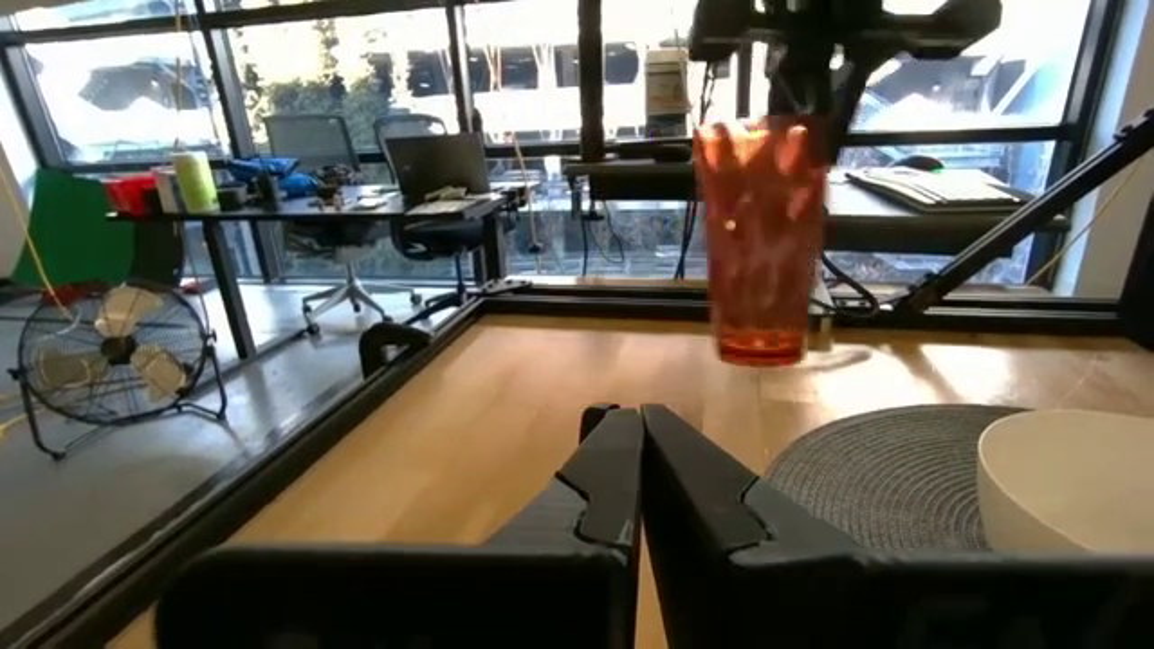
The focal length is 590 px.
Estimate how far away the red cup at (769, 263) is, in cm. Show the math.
True size ≈ 16.0 cm
Endpoints: (756, 123), (780, 365)
Size in the image = √((780 - 756)² + (365 - 123)²) = 243 px
Depth = focal length × true size / size in the image = 590 × 16.0 / 243 = 38.8 cm
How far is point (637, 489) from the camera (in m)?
0.07
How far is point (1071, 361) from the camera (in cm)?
56.2
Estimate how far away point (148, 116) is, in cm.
381.0
